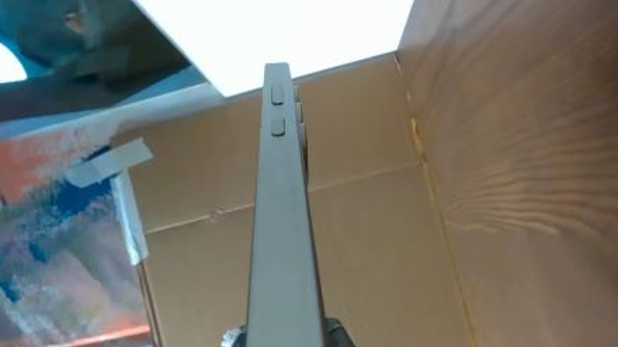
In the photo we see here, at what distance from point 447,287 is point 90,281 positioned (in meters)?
0.716

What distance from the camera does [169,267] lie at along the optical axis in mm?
902

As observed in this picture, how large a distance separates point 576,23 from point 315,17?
42.9 cm

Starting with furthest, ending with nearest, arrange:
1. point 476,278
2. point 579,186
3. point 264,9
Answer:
point 476,278 > point 264,9 > point 579,186

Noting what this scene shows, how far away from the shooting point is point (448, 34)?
0.577 meters

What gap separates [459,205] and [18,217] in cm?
89.0

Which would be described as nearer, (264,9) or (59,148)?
(264,9)

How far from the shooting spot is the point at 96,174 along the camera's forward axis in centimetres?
93.8

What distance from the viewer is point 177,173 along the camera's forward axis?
3.027 ft

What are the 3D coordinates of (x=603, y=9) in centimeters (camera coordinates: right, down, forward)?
(17.8, -10.0, 29.2)

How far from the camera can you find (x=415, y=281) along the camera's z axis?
866 mm

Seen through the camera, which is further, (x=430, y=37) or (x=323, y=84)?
(x=323, y=84)

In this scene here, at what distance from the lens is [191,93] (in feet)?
3.086

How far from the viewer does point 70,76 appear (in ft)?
2.999

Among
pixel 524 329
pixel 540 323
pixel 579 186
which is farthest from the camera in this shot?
pixel 524 329

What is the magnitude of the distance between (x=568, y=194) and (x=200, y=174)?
2.254 feet

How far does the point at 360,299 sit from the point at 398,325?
0.276 ft

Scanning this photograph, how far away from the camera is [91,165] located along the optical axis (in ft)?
3.088

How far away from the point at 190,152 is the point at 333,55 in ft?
1.128

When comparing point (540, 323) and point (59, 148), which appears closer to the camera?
point (540, 323)

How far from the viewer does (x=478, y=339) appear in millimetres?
810

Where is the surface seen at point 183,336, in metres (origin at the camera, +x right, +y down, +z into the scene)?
(-0.252, 0.327, 0.885)

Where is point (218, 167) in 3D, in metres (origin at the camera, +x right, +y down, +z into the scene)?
(-0.185, -0.011, 0.917)
